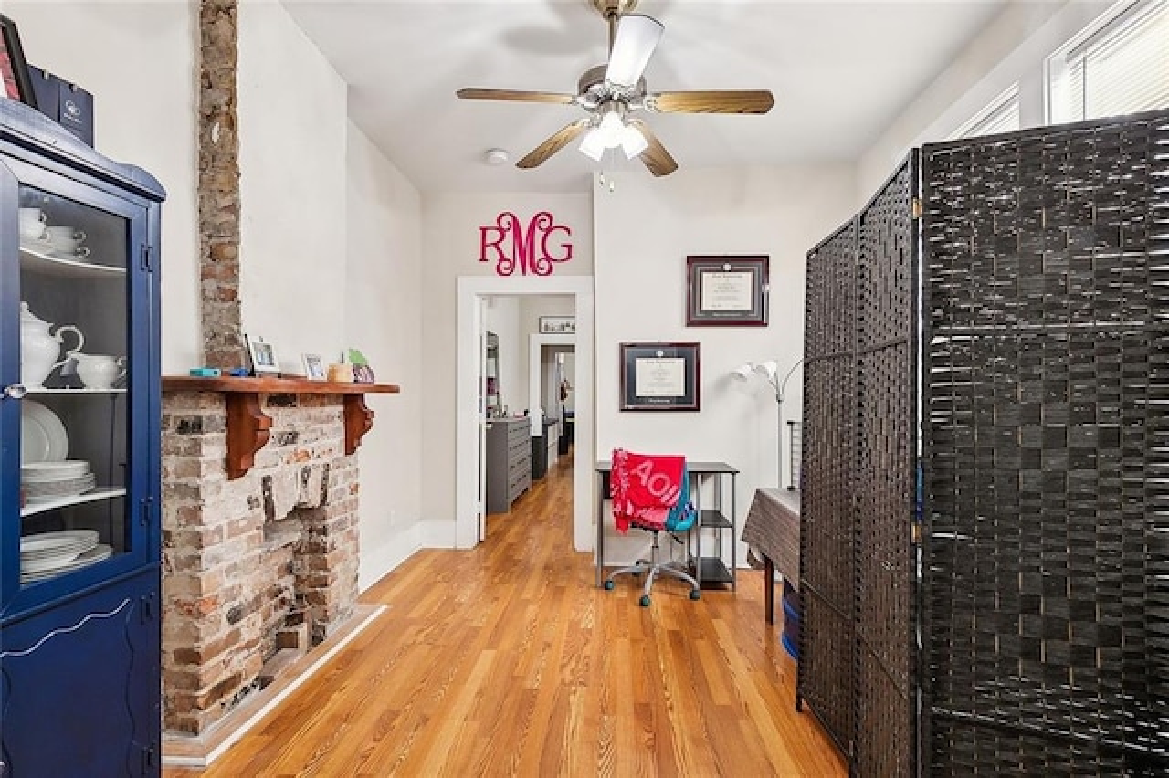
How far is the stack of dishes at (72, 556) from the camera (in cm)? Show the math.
Endpoints: (20, 569), (113, 548)
Real size: about 23.3 cm
Size in pixels = sqrt((113 - 20)^2 + (569 - 548)^2) = 95 px
Focal length: about 590 px
Depth = focal length * real size / size in pixels = 590 * 23.3 / 95 = 144.7 cm
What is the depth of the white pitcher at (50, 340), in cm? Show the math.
Endpoints: (26, 302), (26, 390)
Real size: about 21.0 cm
Size in pixels = 390 - 302 = 88 px
Depth = focal length * real size / size in pixels = 590 * 21.0 / 88 = 140.8 cm
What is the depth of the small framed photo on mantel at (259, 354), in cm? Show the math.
Endpoints: (244, 334), (279, 372)
Real size: about 20.7 cm
Size in pixels = sqrt((279 - 244)^2 + (372 - 334)^2) = 52 px
Depth = focal length * real size / size in pixels = 590 * 20.7 / 52 = 234.9 cm
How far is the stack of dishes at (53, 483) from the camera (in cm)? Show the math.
Endpoints: (21, 484), (94, 474)
Real size: about 18.3 cm
Size in pixels = sqrt((94 - 21)^2 + (484 - 474)^2) = 74 px
Depth = focal length * real size / size in pixels = 590 * 18.3 / 74 = 145.9 cm
